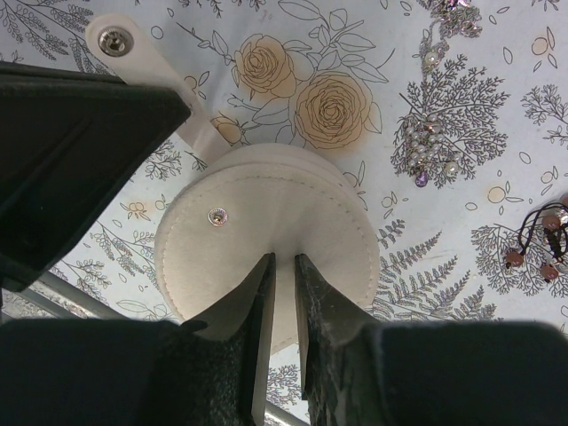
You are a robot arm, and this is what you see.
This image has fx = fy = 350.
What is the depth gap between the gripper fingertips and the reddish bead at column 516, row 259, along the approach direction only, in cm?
2.3 cm along the approach axis.

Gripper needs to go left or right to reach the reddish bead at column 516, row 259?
Right, no doubt.

